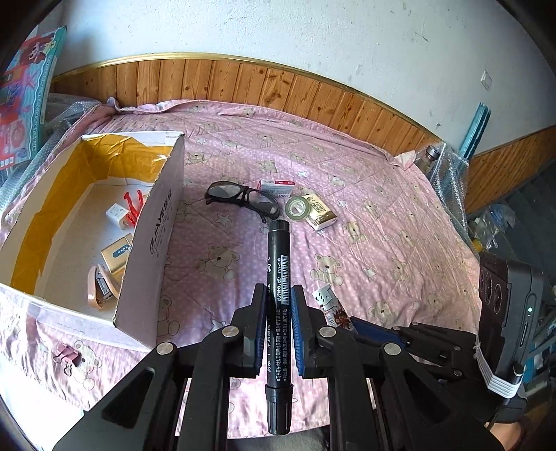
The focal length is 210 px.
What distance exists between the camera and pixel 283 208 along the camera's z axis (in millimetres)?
418

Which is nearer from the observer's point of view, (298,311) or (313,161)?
(298,311)

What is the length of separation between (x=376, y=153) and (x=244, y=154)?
1.969 ft

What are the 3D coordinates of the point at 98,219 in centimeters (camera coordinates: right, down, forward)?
(-31.9, -2.8, 27.9)

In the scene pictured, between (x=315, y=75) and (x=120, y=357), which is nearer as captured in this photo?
(x=120, y=357)

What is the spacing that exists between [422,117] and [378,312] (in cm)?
88.1

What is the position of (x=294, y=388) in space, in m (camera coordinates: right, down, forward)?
(0.021, 0.189, 0.213)

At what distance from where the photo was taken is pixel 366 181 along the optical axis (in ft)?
1.978

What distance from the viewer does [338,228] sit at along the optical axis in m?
0.426

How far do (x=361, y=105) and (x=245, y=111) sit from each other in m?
0.433

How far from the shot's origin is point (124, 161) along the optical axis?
0.305 m

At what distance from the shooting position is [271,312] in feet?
0.370

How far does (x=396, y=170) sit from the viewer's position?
771 millimetres

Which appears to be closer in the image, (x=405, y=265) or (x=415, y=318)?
(x=415, y=318)

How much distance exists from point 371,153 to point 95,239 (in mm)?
947

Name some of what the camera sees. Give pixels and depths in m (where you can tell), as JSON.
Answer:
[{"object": "bed", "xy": [382, 194], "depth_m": 0.583}, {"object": "glasses", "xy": [243, 200]}, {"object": "black marker", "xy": [278, 277], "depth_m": 0.120}]

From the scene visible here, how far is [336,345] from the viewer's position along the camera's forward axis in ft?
0.231

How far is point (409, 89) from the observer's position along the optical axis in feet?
1.913
